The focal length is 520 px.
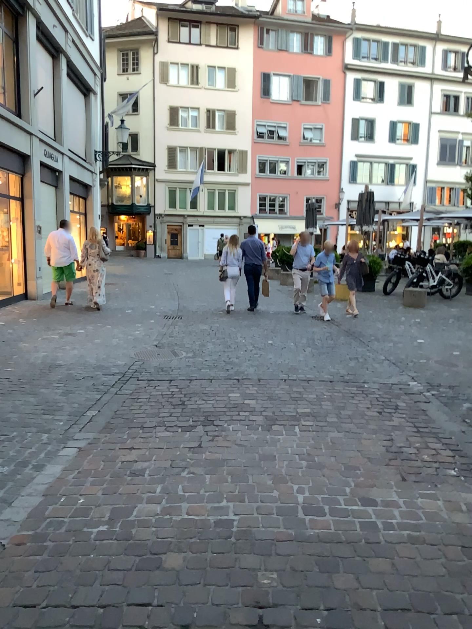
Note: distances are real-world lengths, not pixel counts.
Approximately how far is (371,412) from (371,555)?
6.78 feet

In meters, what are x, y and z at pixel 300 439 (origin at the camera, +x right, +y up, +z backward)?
(0.45, -0.92, -3.59)

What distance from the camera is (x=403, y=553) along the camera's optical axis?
225 centimetres

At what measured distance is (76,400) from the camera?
4.50 m

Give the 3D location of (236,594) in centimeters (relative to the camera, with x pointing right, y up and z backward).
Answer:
(0, -110, -198)

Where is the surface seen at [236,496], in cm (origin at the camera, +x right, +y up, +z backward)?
(1, -100, -276)

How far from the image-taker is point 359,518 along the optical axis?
253 centimetres

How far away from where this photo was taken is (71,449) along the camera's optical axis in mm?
3445

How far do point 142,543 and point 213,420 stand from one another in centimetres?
173

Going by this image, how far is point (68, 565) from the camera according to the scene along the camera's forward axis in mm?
2195

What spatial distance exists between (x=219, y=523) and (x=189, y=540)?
191 millimetres

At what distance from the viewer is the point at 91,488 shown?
9.47 ft

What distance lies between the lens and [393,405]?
442 centimetres

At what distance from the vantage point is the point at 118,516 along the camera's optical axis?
2582mm

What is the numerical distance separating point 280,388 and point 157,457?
1820 millimetres

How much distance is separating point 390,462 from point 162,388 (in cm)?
237

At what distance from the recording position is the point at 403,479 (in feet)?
9.78
